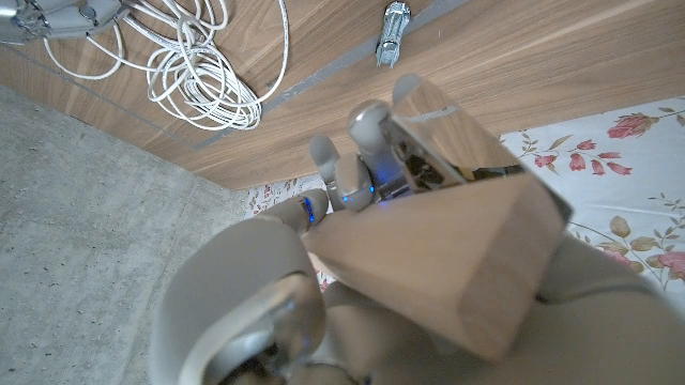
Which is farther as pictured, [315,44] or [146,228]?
[146,228]

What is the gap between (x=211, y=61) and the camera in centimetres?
39.7

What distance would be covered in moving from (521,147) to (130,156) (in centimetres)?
105.8

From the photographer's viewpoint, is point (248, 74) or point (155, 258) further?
point (155, 258)

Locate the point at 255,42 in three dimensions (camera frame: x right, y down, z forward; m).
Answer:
(-0.124, -0.217, 0.360)

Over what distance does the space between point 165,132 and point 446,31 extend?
71.2cm

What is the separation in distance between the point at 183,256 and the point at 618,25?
1122 millimetres

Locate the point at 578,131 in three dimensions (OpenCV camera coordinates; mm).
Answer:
(382, -98, 378)

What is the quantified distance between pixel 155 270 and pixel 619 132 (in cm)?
115.9

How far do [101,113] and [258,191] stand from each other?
48.7 cm

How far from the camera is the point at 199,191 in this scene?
3.053ft

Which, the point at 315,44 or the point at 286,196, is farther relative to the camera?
the point at 286,196

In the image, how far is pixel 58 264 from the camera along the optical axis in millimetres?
638

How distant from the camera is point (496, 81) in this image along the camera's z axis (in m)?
0.352

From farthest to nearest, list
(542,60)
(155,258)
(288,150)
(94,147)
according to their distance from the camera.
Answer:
(155,258) → (94,147) → (288,150) → (542,60)

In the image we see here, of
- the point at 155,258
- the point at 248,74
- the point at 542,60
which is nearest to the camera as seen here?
the point at 542,60

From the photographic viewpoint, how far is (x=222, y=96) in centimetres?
45.8

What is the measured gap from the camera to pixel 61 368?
24.68 inches

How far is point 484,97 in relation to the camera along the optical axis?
380mm

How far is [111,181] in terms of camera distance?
28.87 inches

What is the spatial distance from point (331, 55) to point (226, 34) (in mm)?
160

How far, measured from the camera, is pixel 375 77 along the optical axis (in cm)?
38.1

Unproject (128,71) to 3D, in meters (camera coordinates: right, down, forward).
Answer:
(-0.406, -0.229, 0.465)
